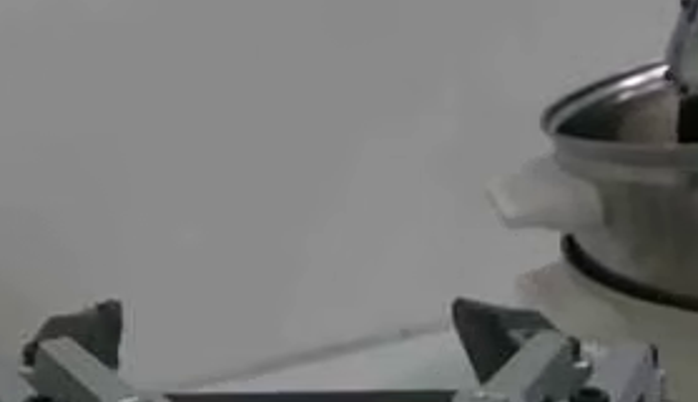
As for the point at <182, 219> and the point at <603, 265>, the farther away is the point at <182, 219>.
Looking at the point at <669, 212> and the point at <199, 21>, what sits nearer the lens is the point at <669, 212>.
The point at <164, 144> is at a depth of 74.2 centimetres.
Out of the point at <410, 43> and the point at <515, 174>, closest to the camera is the point at <515, 174>.
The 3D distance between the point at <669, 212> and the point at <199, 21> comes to 47.7 centimetres.
